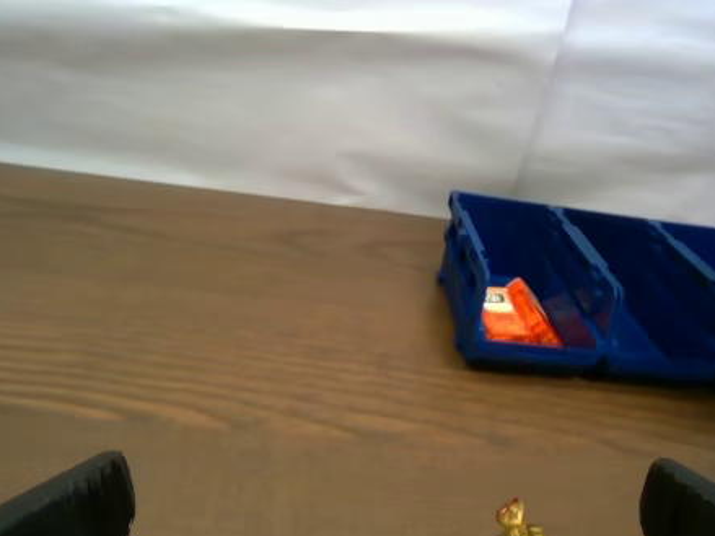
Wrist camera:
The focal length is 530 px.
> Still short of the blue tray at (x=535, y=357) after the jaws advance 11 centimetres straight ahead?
Yes
